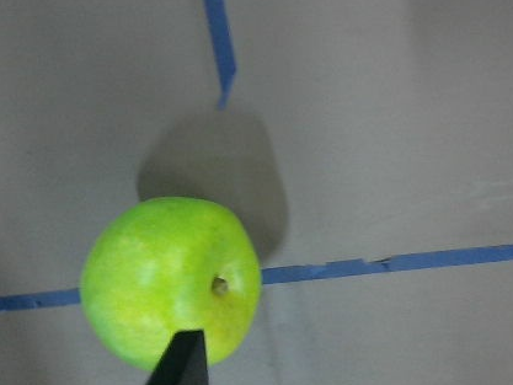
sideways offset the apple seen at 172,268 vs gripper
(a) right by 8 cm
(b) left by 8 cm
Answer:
(b) left by 8 cm
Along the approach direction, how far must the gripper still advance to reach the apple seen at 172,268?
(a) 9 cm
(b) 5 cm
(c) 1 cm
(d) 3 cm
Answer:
(a) 9 cm
